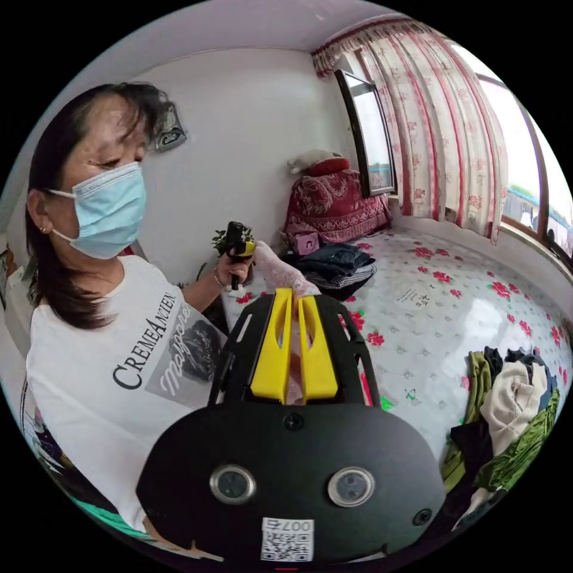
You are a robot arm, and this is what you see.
Query: At what distance from the camera does the spot at (231, 216) appear? (in m)
Result: 1.41 metres
Query: between the spot at (346, 282) and the spot at (218, 219) which is further from camera
Result: the spot at (218, 219)
Query: the spot at (385, 279) further from lens than the spot at (299, 154)
Result: no
Query: Estimate how far the spot at (299, 154) lies from the spot at (223, 186) in the physical scene. (in m)
Result: 0.81 metres
Query: Work out how far the spot at (223, 186) is from the camera's viewpoint. (in m)
Result: 1.26 metres
